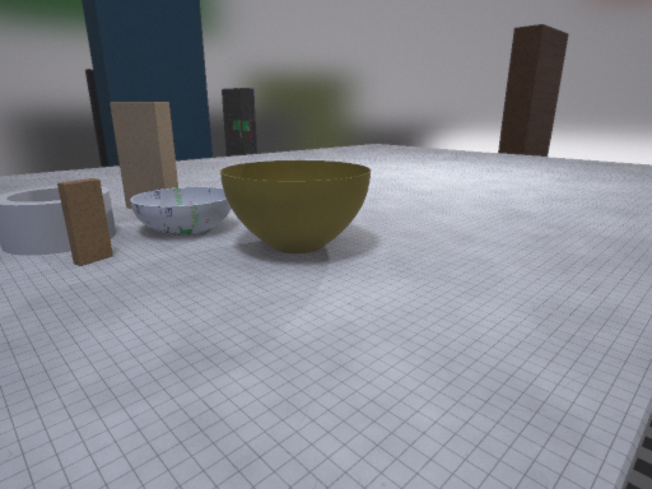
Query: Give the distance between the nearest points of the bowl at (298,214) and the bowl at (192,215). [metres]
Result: about 0.026 metres
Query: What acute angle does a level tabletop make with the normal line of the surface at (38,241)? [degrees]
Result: about 0°
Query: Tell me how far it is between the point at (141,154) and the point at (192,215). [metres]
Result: about 0.166 metres
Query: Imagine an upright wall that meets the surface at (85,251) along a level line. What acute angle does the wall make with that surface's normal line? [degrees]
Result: about 90°
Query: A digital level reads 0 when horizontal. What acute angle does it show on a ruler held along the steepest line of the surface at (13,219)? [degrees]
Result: about 90°
